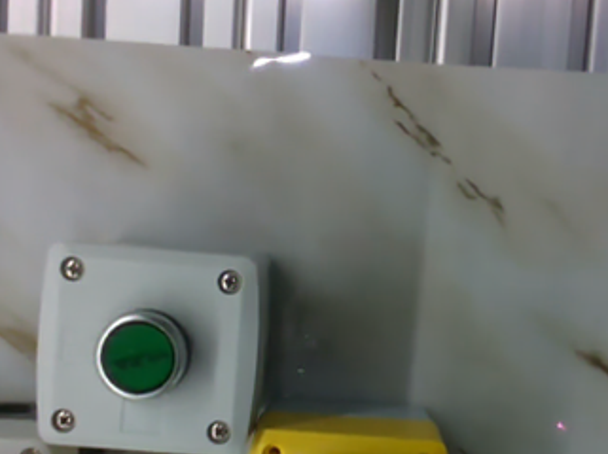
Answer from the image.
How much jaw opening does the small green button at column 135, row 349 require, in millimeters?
24 mm
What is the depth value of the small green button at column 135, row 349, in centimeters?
27.6 cm
